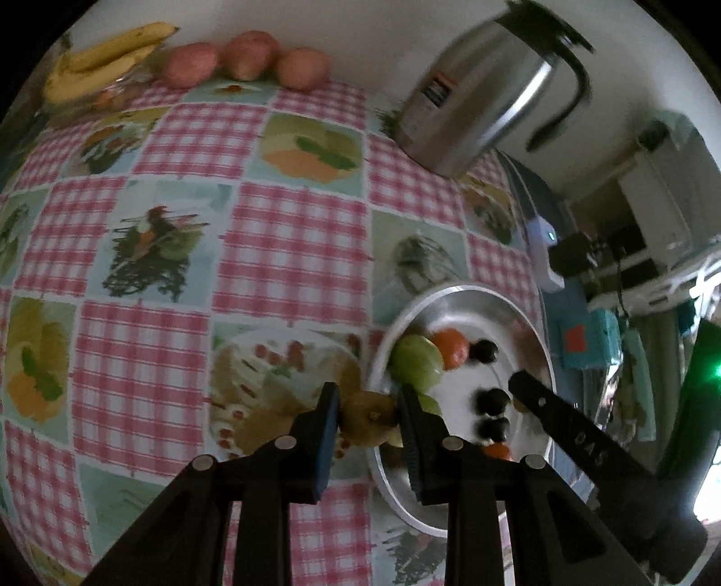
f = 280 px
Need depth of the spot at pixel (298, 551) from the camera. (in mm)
149 mm.
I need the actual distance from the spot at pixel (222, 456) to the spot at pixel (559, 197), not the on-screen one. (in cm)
75.6 cm.
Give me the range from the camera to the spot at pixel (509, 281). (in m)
0.307 m.
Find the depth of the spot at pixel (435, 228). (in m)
0.278 m.
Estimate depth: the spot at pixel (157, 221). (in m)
0.171 m.
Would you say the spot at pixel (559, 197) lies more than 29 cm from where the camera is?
Yes.
